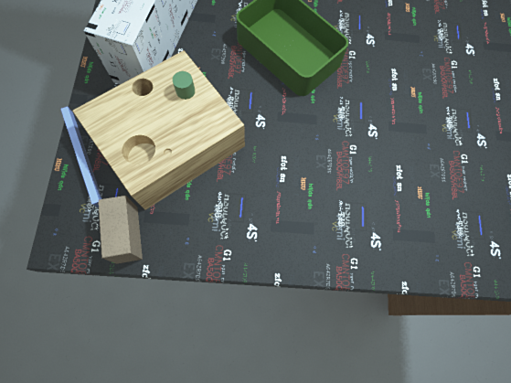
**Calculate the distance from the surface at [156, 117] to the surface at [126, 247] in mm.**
Roughly 179 mm

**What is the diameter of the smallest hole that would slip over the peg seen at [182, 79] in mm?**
Roughly 27 mm

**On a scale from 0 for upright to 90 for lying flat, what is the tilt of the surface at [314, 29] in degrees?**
Roughly 1 degree

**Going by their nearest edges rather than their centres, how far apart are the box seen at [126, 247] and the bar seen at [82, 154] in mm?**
Roughly 16 mm

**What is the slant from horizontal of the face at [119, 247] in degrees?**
Roughly 0 degrees

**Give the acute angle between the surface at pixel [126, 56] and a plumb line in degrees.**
Roughly 0 degrees

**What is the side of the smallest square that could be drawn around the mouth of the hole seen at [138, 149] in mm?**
Roughly 43 mm

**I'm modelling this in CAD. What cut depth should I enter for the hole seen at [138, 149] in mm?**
Roughly 23 mm

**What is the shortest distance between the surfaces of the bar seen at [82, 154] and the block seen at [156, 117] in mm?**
Roughly 17 mm

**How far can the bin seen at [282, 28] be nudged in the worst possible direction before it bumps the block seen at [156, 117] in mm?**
Roughly 106 mm

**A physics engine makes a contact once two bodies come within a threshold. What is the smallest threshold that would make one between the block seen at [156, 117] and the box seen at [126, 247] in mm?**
Roughly 7 mm

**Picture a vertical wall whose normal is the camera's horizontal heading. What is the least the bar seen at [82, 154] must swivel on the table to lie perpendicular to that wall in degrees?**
Roughly 26 degrees

